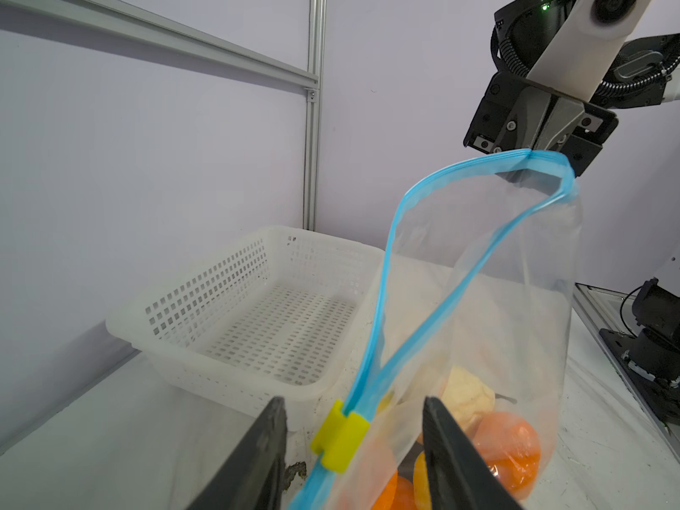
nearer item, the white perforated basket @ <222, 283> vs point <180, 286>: Point <180, 286>.
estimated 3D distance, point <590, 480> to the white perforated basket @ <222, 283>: 53.9 cm.
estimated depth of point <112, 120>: 35.6 cm.
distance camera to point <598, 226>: 66.6 cm.
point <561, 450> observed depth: 33.3 cm.
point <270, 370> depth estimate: 40.7 cm.
